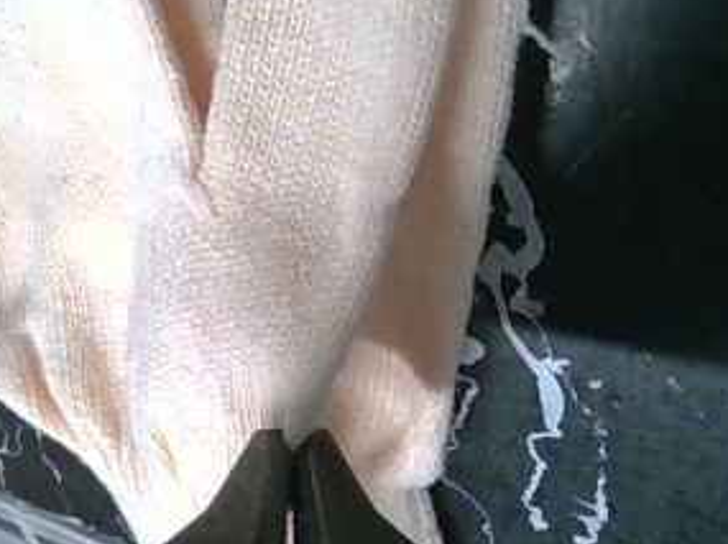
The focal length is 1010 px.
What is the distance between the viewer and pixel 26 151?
0.540 ft

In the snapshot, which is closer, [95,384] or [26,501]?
[95,384]

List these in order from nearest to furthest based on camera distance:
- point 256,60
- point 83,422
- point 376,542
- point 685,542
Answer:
point 376,542 → point 256,60 → point 685,542 → point 83,422

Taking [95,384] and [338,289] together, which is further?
[95,384]

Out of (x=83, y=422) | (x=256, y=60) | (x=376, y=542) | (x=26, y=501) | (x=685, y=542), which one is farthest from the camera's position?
(x=26, y=501)

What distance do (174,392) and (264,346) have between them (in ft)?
0.07

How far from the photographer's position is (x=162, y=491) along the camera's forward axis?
6.82 inches

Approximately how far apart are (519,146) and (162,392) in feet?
0.22

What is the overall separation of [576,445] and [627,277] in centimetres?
3.6

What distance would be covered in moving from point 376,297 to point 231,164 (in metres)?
0.03

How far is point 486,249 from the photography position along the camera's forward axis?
5.76 inches

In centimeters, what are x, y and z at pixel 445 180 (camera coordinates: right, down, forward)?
(1.0, -1.2, 13.1)

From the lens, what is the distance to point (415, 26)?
11.5 centimetres

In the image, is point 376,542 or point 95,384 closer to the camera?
point 376,542

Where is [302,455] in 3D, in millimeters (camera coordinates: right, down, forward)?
(-8, 24, 128)

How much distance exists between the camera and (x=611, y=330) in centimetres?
14.4

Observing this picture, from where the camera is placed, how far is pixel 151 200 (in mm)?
147

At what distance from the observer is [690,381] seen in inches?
5.58

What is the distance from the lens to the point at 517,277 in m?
0.15

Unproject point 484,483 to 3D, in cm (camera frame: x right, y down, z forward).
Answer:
(2.1, 3.8, 17.8)

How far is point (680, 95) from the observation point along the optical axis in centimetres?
11.8

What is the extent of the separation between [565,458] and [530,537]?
24 millimetres

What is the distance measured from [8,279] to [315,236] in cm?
7.7
